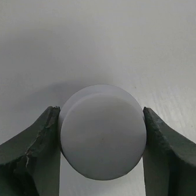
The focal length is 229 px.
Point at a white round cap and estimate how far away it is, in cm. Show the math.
Position in the image: (103, 140)
Edges: (96, 84), (108, 180)
Apparent size = √((108 − 96)² + (180 − 84)²) = 97 px
Actual size ≈ 4.3 cm
Depth = focal length × actual size / apparent size = 229 × 4.3 / 97 = 10.2 cm
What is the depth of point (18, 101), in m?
0.18
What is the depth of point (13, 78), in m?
0.18
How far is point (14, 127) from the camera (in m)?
0.18
